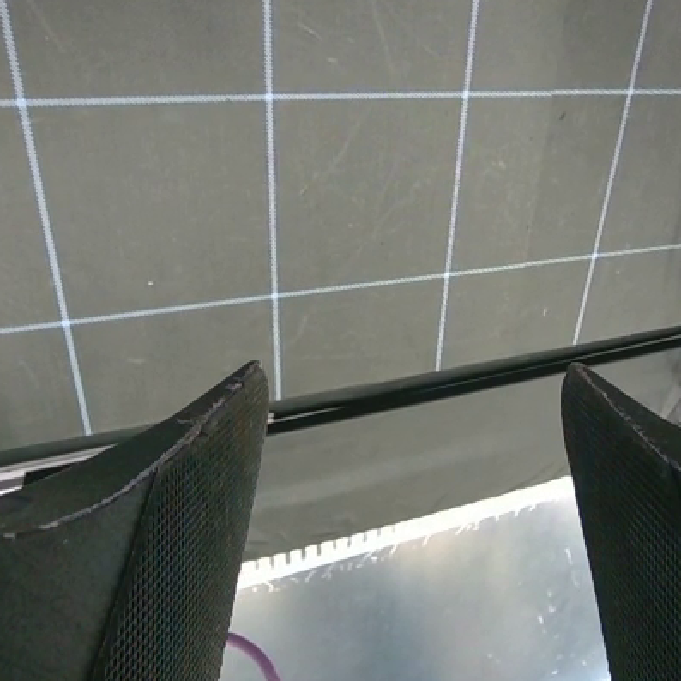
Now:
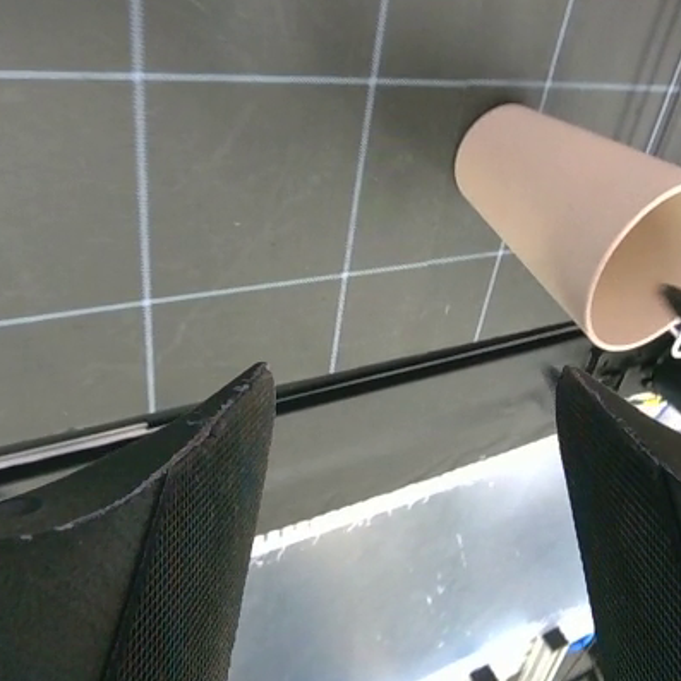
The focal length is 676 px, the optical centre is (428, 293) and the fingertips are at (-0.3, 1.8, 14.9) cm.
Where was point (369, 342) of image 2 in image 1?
[472, 341]
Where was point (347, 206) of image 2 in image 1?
[447, 210]
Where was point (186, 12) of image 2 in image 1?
[306, 42]
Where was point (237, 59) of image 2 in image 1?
[349, 79]
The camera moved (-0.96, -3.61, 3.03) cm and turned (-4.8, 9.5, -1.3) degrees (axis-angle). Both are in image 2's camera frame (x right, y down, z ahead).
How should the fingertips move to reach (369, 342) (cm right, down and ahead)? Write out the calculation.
In image 1: (472, 341)
Lens distortion: small
With the camera's turn undone = (472, 341) rotated by (4.8, -9.5, 1.3) degrees = (359, 284)
Shift in y = 284 − 342 = -58 px
Pixels from centre = 284 − 293 = -9 px
Depth = (focal length × move down − pixels from centre × move ahead) ÷ shift = (676 × (-3.61) − (-9) × 3.03) ÷ (-58) = (-2440.36 − (-27.27)) ÷ (-58) = -2413.09 ÷ (-58) = 41.6 cm
Right of the camera = (x − centre x) × depth ÷ focal length = (369 − 428) × 41.6 ÷ 676 = -3.6 cm
Down from the camera = (y − centre y) × depth ÷ focal length = (342 − 293) × 41.6 ÷ 676 = 3.0 cm
Offset = (right, down, depth) − fingertips = (-3.6, 3.0, 41.6) − (-0.3, 1.8, 14.9) = (-3.3, 1.2, 26.7) cm
Between the fingers? no
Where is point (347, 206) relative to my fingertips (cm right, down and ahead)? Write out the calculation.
In image 1: (447, 210)
Lens distortion: small
With the camera's turn undone = (447, 210) rotated by (4.8, -9.5, 1.3) degrees = (336, 150)
Shift in y = 150 − 206 = -56 px
Pixels from centre = 150 − 293 = -143 px
Depth = (focal length × move down − pixels from centre × move ahead) ÷ shift = (676 × (-3.61) − (-143) × 3.03) ÷ (-56) = (-2440.36 − (-433.29)) ÷ (-56) = -2007.07 ÷ (-56) = 35.8 cm
Right of the camera = (x − centre x) × depth ÷ focal length = (347 − 428) × 35.8 ÷ 676 = -4.3 cm
Down from the camera = (y − centre y) × depth ÷ focal length = (206 − 293) × 35.8 ÷ 676 = -4.6 cm
Offset = (right, down, depth) − fingertips = (-4.3, -4.6, 35.8) − (-0.3, 1.8, 14.9) = (-4.0, -6.4, 20.9) cm
Between the fingers? no
